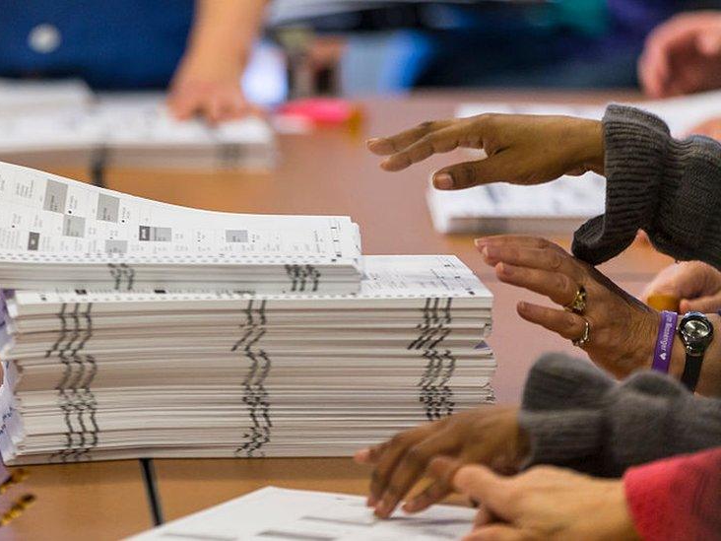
How much deeper does the purple wristband near (665,341) sit in the image than the white paper on table near (311,519)? No need to be exact. Answer: 29 cm.
The point at (532,212) is how far from the camera? No need to be exact. Answer: 229 cm.
What depth would a depth sensor at the camera report for the bundle of documents near (239,366)? No need to be exact. Answer: 165 cm.
How long would a straight line from the white paper on table near (311,519) to the bundle of documents near (239,366) be? No need to be exact. Answer: 15 cm.
please estimate depth for the wristwatch
No need to be exact. Answer: 185 cm.
Estimate the distance between the camera and the point at (106,355). No need to be exact. Answer: 164 cm.
I'm wondering how far the wristwatch near (694,345) is from the point at (106,355). No need to be exact. Answer: 53 cm.
